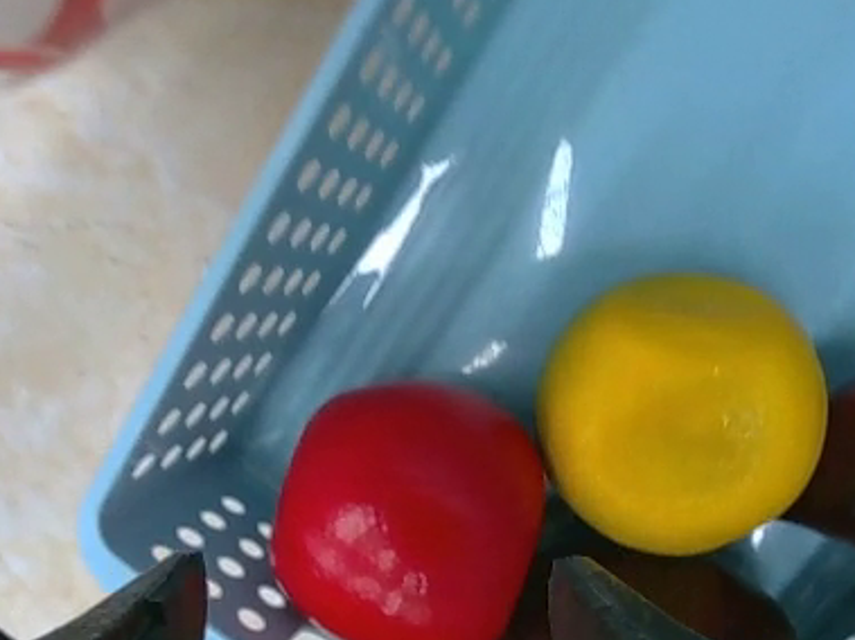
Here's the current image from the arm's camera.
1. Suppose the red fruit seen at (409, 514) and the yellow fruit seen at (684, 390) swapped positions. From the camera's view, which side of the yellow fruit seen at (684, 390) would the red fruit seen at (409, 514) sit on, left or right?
right
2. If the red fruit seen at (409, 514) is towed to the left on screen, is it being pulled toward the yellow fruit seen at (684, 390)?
no
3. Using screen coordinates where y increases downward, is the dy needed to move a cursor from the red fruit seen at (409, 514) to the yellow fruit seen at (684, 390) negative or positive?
negative
